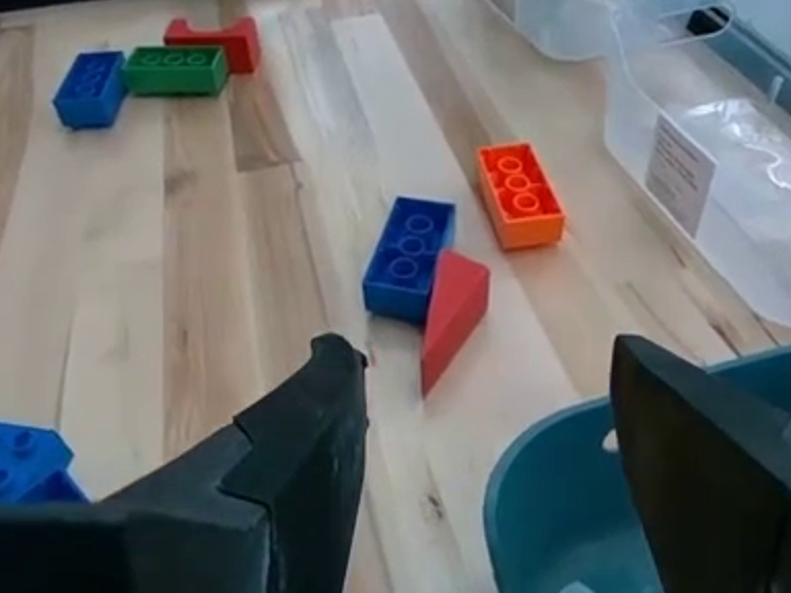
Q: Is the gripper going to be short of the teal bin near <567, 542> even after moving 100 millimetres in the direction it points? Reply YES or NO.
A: NO
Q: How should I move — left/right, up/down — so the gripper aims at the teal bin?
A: 39 millimetres right / 117 millimetres down
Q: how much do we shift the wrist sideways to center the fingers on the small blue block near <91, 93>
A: 227 millimetres left
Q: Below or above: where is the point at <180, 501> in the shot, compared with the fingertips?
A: below
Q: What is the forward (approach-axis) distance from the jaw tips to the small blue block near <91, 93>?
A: 349 millimetres
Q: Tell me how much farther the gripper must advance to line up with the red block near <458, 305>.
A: 171 millimetres
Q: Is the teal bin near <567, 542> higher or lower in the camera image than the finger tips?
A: lower
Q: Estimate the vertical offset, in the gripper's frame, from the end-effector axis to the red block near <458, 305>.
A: 66 millimetres down
